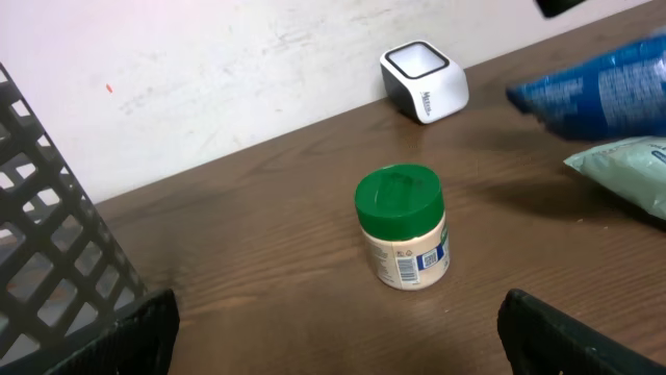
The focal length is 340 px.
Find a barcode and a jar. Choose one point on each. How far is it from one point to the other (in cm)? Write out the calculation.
Barcode: at (408, 270), depth ≈ 26.1 cm
Jar: at (399, 199), depth ≈ 24.7 cm
Difference across the image ≈ 5.6 cm
Depth difference = 26.1 - 24.7 = 1.4 cm
Straight-line distance = √(difference across the image² + depth difference²) = √(5.6² + 1.4²) = 5.8 cm
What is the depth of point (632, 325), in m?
0.214
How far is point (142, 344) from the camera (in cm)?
8.3
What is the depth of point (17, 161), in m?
0.187
